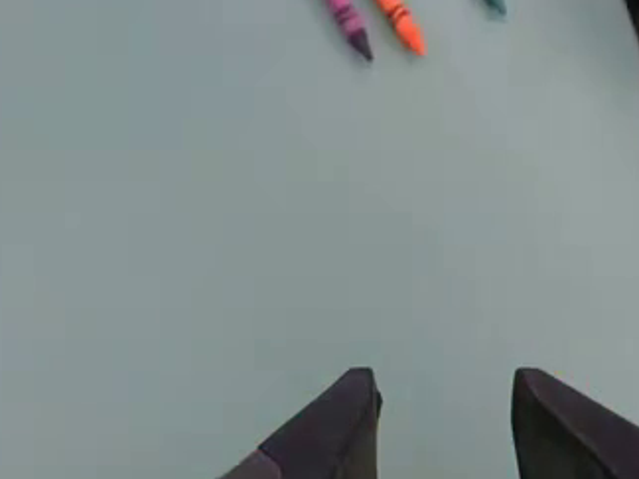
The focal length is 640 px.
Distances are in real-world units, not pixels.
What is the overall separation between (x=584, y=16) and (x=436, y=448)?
225 mm

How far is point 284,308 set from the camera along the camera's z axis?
0.228m

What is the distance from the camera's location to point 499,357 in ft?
0.783

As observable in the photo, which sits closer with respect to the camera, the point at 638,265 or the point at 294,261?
the point at 294,261

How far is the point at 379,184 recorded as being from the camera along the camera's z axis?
256 millimetres

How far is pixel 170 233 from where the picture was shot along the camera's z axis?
22.9cm

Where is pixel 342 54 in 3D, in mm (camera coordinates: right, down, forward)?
(10, -77, 274)

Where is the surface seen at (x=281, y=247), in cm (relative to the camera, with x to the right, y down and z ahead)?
(-1.3, 0.3, 23.6)

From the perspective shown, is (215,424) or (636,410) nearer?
(215,424)

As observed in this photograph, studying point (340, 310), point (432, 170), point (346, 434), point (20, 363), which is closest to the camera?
point (346, 434)

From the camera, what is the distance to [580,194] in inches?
10.95

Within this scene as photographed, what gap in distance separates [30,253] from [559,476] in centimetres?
18.7

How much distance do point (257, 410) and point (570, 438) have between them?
0.150 metres

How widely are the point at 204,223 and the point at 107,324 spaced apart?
1.87 inches

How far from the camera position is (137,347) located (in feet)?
0.694

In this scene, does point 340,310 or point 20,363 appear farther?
point 340,310

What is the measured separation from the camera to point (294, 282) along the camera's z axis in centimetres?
23.2

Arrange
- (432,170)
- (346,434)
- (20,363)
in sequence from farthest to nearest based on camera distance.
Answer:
(432,170)
(20,363)
(346,434)

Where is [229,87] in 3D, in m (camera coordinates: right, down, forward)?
(-0.034, -0.058, 0.256)

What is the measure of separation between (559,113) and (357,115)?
0.100 metres

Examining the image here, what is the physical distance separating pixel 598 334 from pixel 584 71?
131mm

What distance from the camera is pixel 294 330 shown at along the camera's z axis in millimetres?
225

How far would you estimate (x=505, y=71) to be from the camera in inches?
11.51
